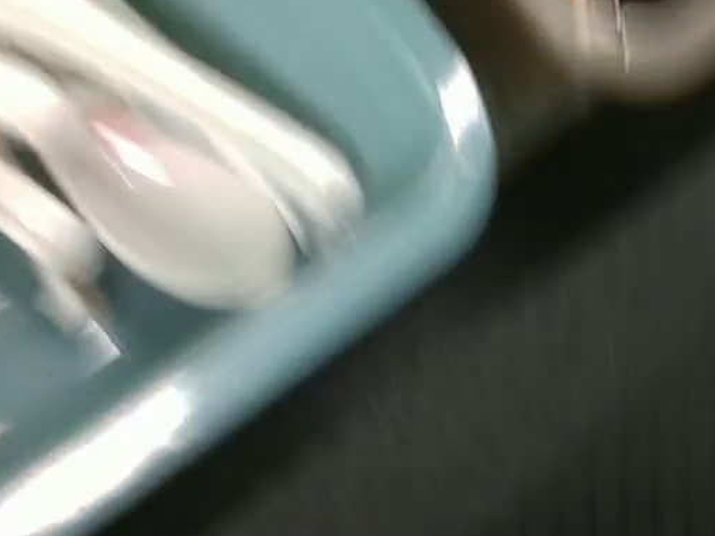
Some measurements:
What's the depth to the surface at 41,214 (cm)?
~33.9 centimetres
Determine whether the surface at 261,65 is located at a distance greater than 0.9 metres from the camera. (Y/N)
N
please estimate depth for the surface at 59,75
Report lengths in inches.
~13.3 inches
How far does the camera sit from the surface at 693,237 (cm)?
~40.6 centimetres
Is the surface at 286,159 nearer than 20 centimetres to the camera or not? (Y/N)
N
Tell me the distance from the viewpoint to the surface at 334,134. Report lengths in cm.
~34.6 centimetres
